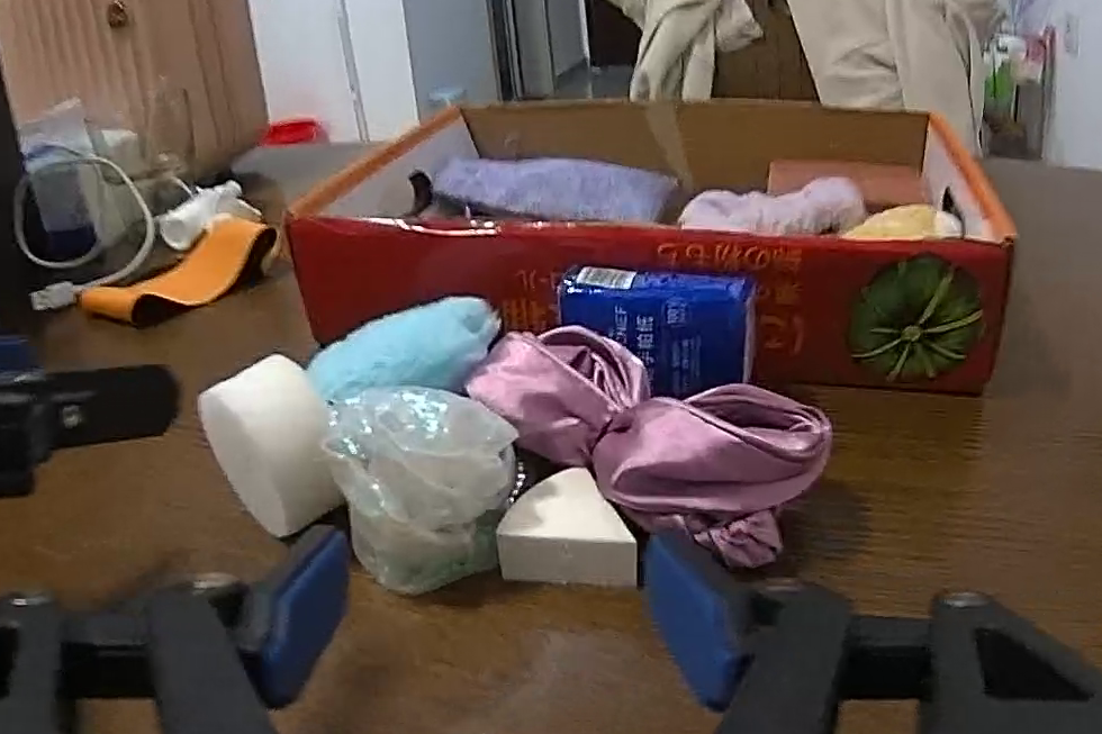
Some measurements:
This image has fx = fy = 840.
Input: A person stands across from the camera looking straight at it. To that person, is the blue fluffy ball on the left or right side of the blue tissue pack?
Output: Right
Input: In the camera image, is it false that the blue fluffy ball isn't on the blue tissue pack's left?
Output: Yes
